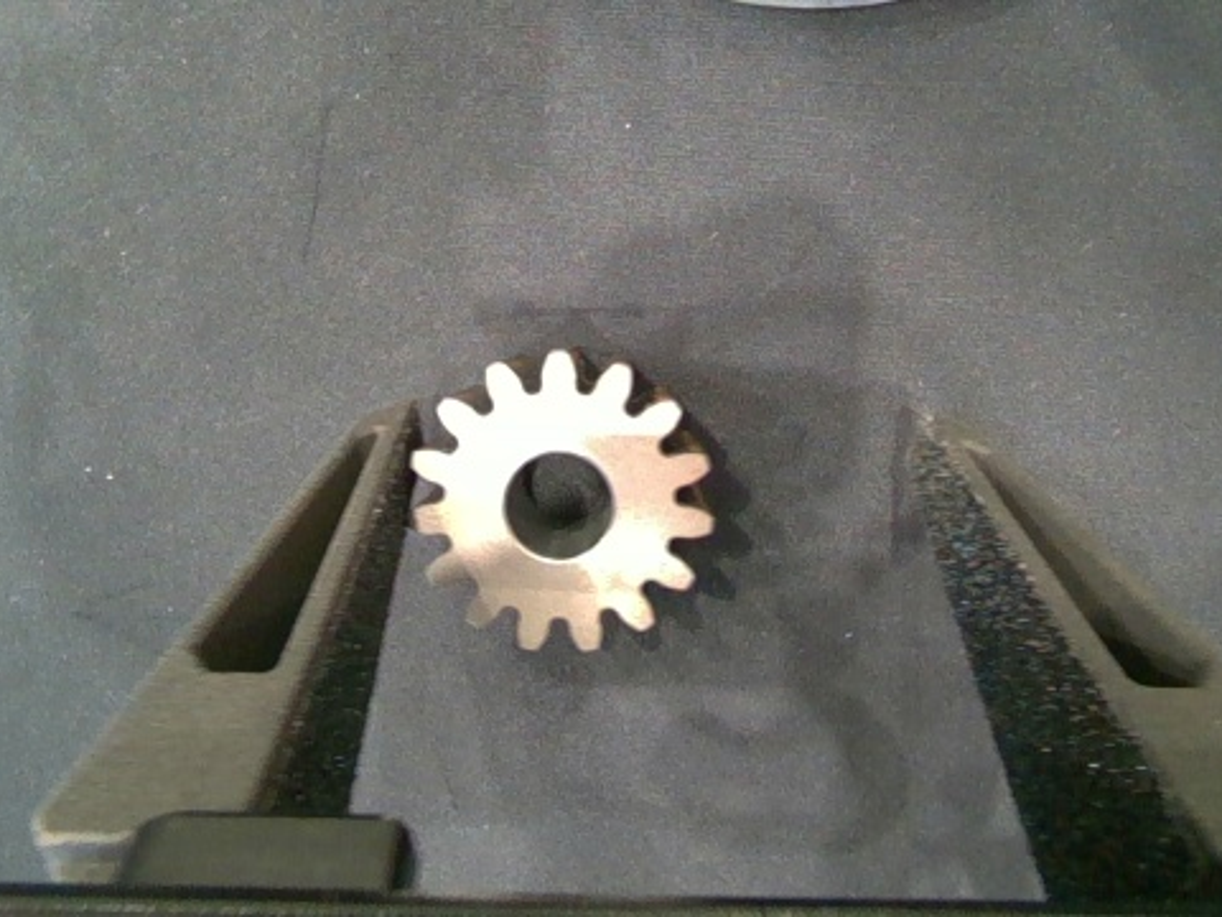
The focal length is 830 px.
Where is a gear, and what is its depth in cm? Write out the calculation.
Location: (561, 564)
Opposite edges: (418, 508), (674, 497)
Size in the image = sqrt((674 - 418)^2 + (508 - 497)^2) = 256 px
Actual size: about 3.6 cm
Depth = focal length * actual size / size in the image = 830 * 3.6 / 256 = 11.7 cm
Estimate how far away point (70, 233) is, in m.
0.13
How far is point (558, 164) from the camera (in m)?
0.13
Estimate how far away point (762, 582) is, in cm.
13.9
